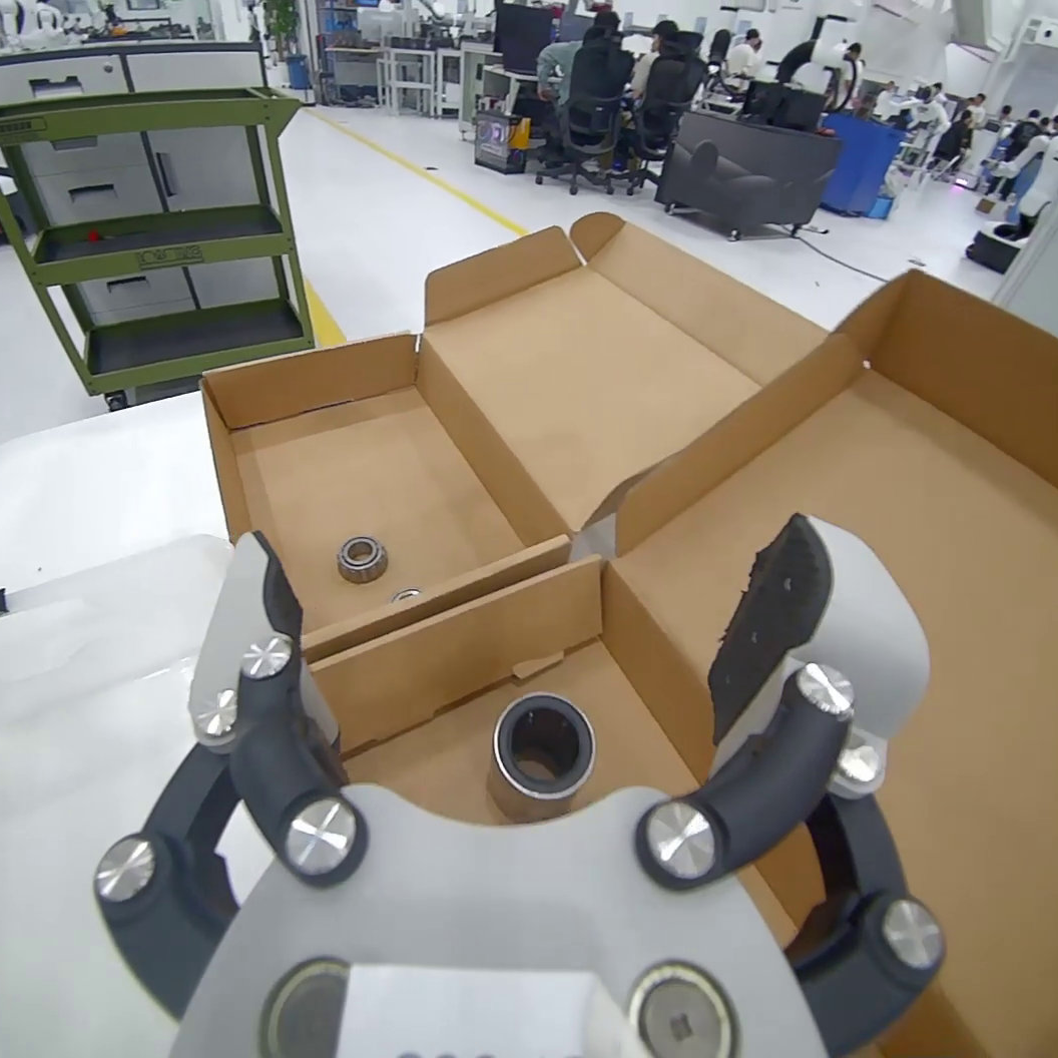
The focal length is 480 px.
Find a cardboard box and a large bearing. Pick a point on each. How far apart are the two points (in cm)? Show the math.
Cardboard box: at (554, 376), depth ≈ 43.1 cm
Large bearing: at (545, 747), depth ≈ 26.0 cm
Gap across the image ≈ 25.0 cm
Depth gap = 43.1 - 26.0 = 17.1 cm
Total distance = sqrt(gap across the image^2 + depth gap^2) = sqrt(25.0^2 + 17.1^2) = 30.3 cm
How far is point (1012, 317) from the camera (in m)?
0.212
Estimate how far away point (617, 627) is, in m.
0.324
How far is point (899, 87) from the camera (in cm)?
334.5
